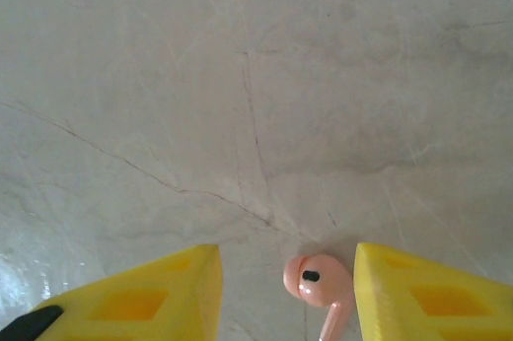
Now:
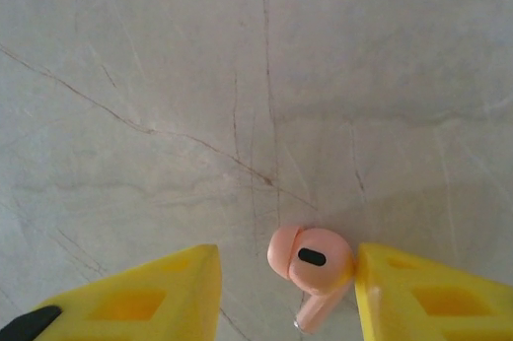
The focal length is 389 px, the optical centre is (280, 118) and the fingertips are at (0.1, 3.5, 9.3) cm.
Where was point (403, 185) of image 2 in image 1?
[363, 220]
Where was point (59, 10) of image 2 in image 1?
[120, 111]
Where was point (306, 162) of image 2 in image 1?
[291, 206]
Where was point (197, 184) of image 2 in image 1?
[219, 228]
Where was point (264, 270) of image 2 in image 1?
[274, 294]
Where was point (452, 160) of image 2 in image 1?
[396, 197]
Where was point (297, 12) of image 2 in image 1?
[270, 98]
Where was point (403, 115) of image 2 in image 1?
[354, 166]
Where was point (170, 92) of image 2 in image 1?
[194, 161]
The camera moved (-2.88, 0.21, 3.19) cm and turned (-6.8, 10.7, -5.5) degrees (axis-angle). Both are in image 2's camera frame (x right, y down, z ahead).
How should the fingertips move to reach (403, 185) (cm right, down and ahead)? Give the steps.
Same point in image 1: (363, 220)
Lens distortion: small
With the camera's turn undone = (363, 220) rotated by (6.8, -10.7, 5.5) degrees = (281, 174)
Disparity in x = 281 − 403 = -122 px
Pixels from centre = 281 − 280 = 1 px
Depth = (focal length × move right − pixels from centre × move ahead) / disparity = (389 × (-2.88) − 1 × 3.19) / (-122) = (-1120.32 − 3.19) / (-122) = -1123.51 / (-122) = 9.2 cm
Right of the camera = (x − centre x) × depth / focal length = (403 − 280) × 9.2 / 389 = 2.9 cm
Down from the camera = (y − centre y) × depth / focal length = (185 − 118) × 9.2 / 389 = 1.6 cm
Offset = (right, down, depth) − fingertips = (2.9, 1.6, 9.2) − (0.1, 3.5, 9.3) = (2.8, -1.9, -0.1) cm
Between the fingers? maybe
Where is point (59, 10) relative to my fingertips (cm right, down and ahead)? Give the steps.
Same point in image 1: (120, 111)
Lens distortion: small
With the camera's turn undone = (120, 111) rotated by (6.8, -10.7, 5.5) degrees = (28, 40)
Disparity in x = 28 − 59 = -31 px
Pixels from centre = 28 − 280 = -252 px
Depth = (focal length × move right − pixels from centre × move ahead) / disparity = (389 × (-2.88) − (-252) × 3.19) / (-31) = (-1120.32 − (-803.88)) / (-31) = -316.44 / (-31) = 10.2 cm
Right of the camera = (x − centre x) × depth / focal length = (59 − 280) × 10.2 / 389 = -5.8 cm
Down from the camera = (y − centre y) × depth / focal length = (10 − 118) × 10.2 / 389 = -2.8 cm
Offset = (right, down, depth) − fingertips = (-5.8, -2.8, 10.2) − (0.1, 3.5, 9.3) = (-5.9, -6.3, 0.9) cm
Between the fingers? no
